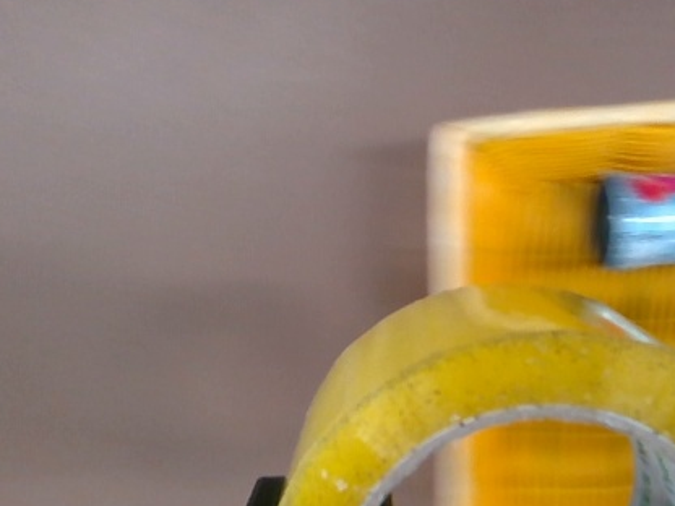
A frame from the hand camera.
[request] please estimate depth for point (98, 458)
(Unit: metres)
[reply] 0.397
[request] please estimate depth for point (52, 409)
(Unit: metres)
[reply] 0.396
[request] please estimate depth for point (382, 36)
(Unit: metres)
[reply] 0.343
